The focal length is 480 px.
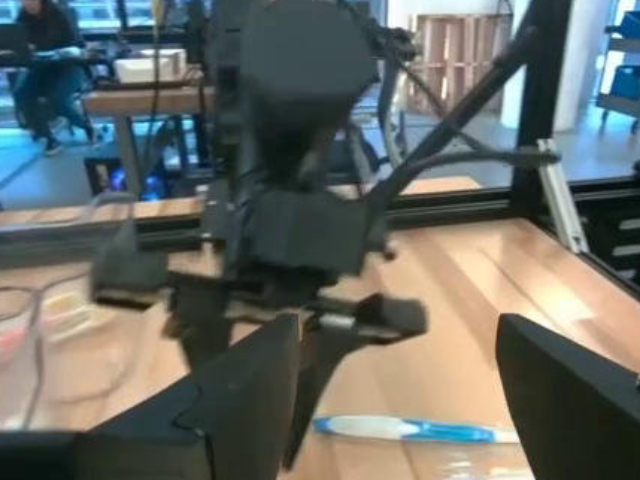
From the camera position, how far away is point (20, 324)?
17.53 inches

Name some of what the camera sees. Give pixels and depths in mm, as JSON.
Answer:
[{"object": "blue toothbrush", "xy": [403, 427], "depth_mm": 312}]

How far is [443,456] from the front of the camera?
29.7 cm

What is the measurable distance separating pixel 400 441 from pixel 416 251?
283 millimetres

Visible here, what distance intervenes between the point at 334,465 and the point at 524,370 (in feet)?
0.795

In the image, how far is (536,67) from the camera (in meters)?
0.552

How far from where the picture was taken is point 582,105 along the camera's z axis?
4.053 m

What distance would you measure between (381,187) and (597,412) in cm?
53.8

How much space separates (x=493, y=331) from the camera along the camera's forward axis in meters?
0.413

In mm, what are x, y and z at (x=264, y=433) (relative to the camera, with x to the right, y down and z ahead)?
(-9, 31, 78)

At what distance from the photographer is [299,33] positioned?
22.3 cm

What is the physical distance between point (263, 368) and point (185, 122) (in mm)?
2729

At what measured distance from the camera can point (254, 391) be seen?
0.072 m

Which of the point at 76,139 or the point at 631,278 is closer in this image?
the point at 631,278

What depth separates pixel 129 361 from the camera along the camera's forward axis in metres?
0.406

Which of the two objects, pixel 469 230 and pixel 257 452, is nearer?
pixel 257 452

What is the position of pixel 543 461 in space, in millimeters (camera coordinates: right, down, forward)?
(40, 39, 81)

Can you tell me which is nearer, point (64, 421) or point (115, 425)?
point (115, 425)
